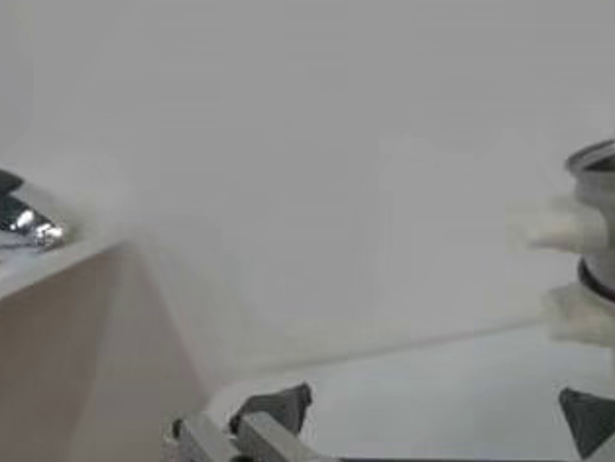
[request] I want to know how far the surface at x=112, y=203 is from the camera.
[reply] 81.1 centimeters
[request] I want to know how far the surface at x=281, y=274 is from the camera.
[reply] 77.9 centimeters
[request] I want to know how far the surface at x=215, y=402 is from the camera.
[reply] 78.7 centimeters
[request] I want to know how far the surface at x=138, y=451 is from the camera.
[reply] 86.1 centimeters
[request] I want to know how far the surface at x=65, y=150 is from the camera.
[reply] 81.3 centimeters
